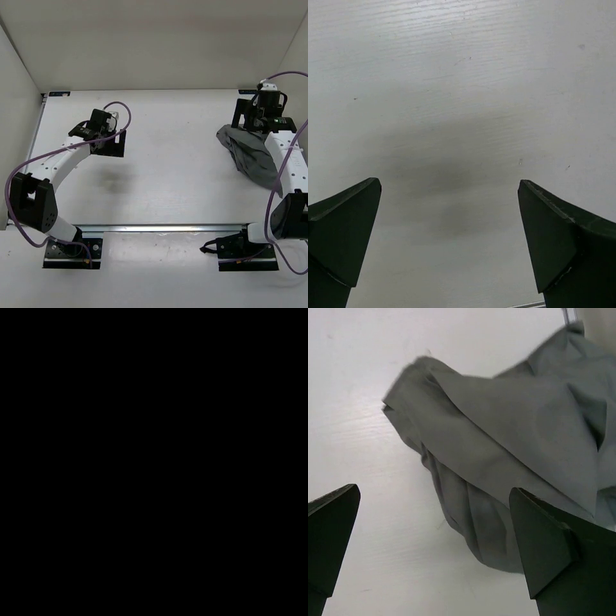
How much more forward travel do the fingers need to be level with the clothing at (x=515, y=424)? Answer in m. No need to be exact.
0.13 m.
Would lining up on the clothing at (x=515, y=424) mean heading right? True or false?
True.
